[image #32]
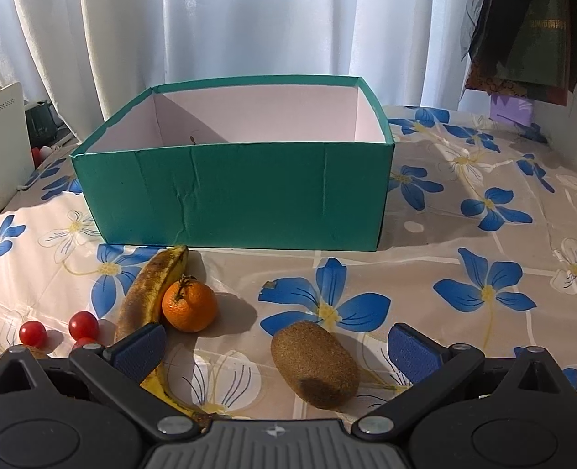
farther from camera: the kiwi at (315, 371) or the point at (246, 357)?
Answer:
point at (246, 357)
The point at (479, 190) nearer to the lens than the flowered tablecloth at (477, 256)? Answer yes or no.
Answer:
no
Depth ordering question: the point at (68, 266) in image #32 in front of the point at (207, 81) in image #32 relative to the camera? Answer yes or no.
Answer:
yes
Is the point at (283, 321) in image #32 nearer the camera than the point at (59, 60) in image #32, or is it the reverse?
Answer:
point at (283, 321) in image #32
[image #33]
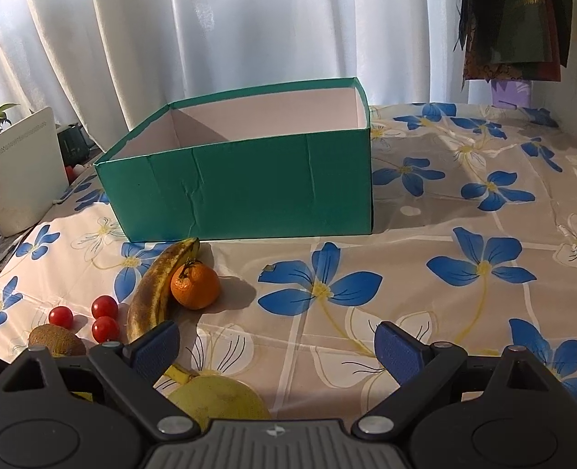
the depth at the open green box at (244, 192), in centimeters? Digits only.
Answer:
31.6
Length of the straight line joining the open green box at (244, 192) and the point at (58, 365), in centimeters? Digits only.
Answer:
25.7
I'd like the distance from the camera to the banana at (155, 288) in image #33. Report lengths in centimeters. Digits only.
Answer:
27.2
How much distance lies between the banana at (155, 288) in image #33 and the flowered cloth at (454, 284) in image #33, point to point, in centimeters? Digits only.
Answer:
25.5
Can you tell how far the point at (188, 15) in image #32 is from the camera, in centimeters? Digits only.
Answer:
48.2
